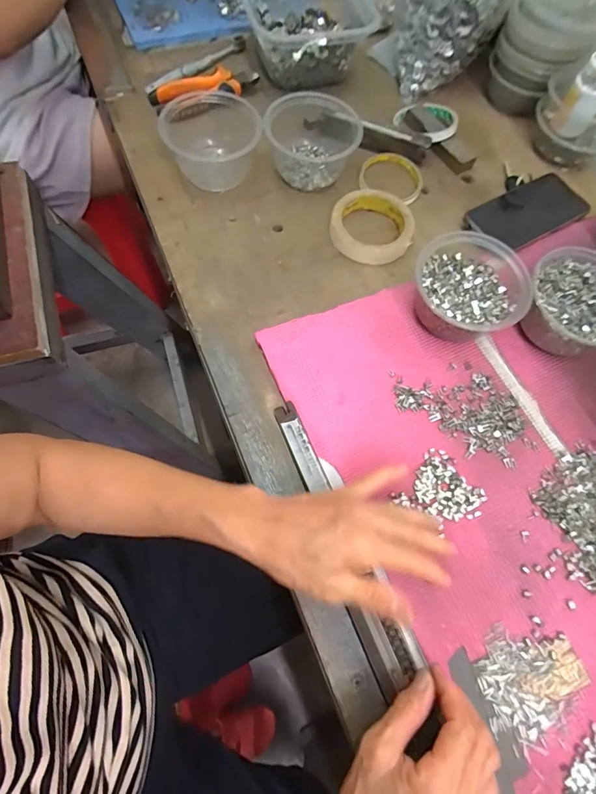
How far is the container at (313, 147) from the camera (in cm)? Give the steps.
Edge pixels: (311, 91), (311, 191)
Actual span ≈ 12.7 cm
Apparent span = 191 - 91 = 100 px
Focal length ≈ 410 px
Distance from the camera = focal length · actual span / apparent span = 410 · 12.7 / 100 = 52.1 cm
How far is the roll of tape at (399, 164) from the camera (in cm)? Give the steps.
Edge pixels: (361, 165), (422, 187)
Actual span ≈ 8.7 cm
Apparent span = √((422 - 361)² + (187 - 165)²) = 65 px
Distance from the camera = focal length · actual span / apparent span = 410 · 8.7 / 65 = 54.9 cm
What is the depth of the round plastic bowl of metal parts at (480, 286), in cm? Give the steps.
Edge pixels: (415, 285), (532, 285)
Actual span ≈ 12.4 cm
Apparent span = 532 - 415 = 117 px
Distance from the camera = focal length · actual span / apparent span = 410 · 12.4 / 117 = 43.5 cm
